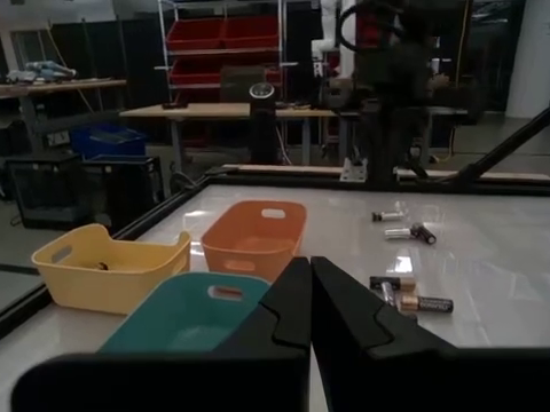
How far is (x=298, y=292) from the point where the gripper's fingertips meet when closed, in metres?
0.030

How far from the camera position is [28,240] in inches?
102.32

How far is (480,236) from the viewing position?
0.532 metres

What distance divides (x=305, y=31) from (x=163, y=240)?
3542mm

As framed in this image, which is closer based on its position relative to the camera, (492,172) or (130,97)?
(492,172)

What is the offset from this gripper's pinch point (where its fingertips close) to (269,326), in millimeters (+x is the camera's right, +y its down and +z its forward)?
(-12, 1, -44)

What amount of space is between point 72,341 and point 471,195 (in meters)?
0.686

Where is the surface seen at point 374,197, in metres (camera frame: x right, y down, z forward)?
(0.189, -0.016, 0.706)

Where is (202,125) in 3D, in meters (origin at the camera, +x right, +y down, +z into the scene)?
(-0.709, -0.787, 3.632)

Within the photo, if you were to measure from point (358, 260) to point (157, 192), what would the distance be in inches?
94.22

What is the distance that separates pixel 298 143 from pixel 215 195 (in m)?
2.863

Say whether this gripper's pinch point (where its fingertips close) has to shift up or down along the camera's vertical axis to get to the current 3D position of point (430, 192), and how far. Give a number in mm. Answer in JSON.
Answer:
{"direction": "up", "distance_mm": 46}

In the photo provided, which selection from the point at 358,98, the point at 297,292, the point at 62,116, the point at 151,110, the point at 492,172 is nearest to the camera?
the point at 297,292

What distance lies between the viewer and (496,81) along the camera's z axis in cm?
420.6

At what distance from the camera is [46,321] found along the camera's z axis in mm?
377

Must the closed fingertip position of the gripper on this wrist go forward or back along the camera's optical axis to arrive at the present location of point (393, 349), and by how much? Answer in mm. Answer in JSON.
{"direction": "back", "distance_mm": 52}

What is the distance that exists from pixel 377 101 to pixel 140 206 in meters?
2.414

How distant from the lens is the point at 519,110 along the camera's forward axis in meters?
4.191

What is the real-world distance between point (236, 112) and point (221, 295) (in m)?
2.683

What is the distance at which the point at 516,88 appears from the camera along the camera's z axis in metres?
4.148

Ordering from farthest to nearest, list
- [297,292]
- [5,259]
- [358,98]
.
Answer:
[5,259] → [358,98] → [297,292]

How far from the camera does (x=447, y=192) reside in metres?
0.713

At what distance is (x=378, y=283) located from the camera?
0.415 m

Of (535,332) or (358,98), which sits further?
(358,98)

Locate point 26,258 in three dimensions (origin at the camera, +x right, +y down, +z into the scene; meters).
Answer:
(-1.581, 0.333, 2.357)

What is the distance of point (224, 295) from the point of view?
0.345 m

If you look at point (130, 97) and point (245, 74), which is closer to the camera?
point (245, 74)
